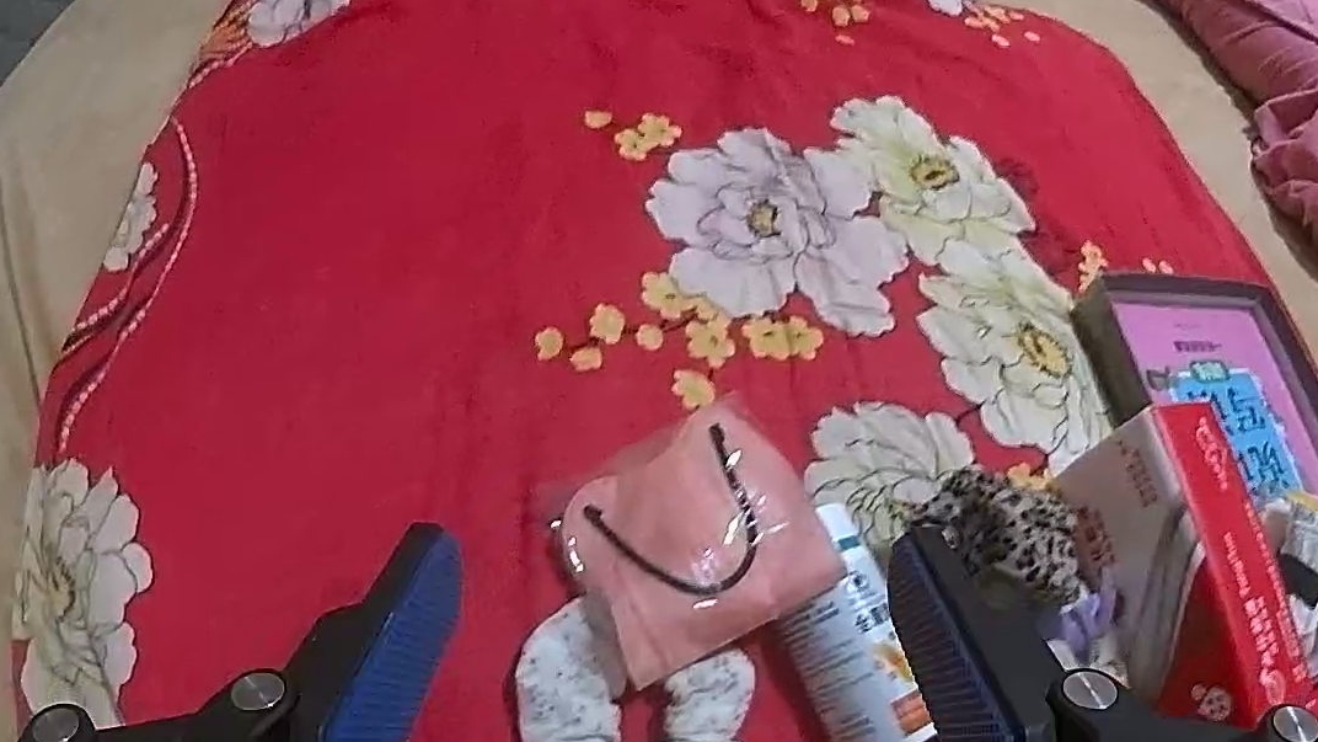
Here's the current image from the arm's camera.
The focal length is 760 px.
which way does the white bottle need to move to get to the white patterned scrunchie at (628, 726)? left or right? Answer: Left
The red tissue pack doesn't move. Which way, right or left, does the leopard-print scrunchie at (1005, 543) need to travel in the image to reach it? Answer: Right
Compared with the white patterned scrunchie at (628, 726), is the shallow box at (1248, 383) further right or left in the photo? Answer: Right
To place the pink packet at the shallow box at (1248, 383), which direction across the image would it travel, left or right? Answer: Right
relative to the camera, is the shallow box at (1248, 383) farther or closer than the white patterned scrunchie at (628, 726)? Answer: Farther
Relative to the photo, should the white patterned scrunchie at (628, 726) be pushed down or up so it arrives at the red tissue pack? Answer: Up
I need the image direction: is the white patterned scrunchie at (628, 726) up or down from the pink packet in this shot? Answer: Down
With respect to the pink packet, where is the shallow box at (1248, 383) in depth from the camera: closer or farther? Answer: Farther
